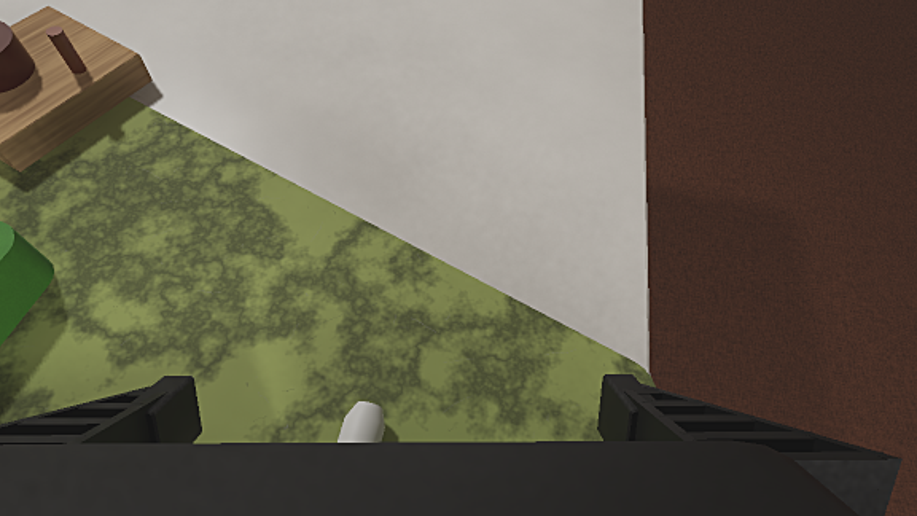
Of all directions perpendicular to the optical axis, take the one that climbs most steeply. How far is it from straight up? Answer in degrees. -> 56
